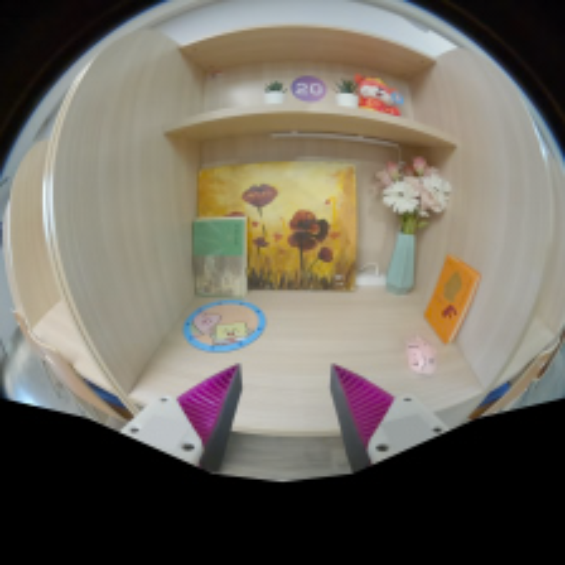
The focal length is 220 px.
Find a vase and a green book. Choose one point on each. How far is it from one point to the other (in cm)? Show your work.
Vase: at (402, 268), depth ≈ 59.6 cm
Green book: at (218, 243), depth ≈ 63.0 cm
Gap in the image plane ≈ 55.7 cm
Depth gap = 63.0 − 59.6 = 3.4 cm
Straight-line distance = √(gap in the image plane² + depth gap²) = √(55.7² + 3.4²) = 55.8 cm
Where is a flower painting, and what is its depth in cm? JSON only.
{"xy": [301, 215], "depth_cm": 63.0}
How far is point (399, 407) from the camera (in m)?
0.084
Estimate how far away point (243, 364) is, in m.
0.423
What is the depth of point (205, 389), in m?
0.111
